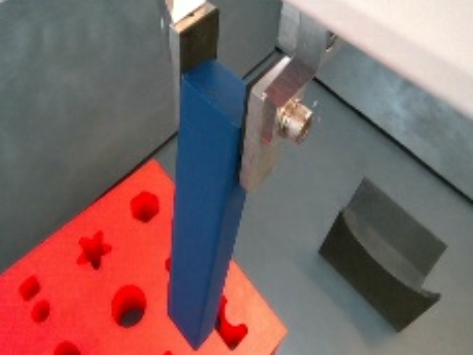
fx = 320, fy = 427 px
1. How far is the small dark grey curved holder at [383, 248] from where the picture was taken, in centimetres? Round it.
approx. 44cm
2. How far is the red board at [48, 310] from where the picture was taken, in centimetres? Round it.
approx. 34cm
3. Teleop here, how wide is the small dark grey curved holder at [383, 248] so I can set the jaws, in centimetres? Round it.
approx. 15cm
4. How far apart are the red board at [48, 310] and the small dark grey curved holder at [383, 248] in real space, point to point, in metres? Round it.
approx. 0.43m
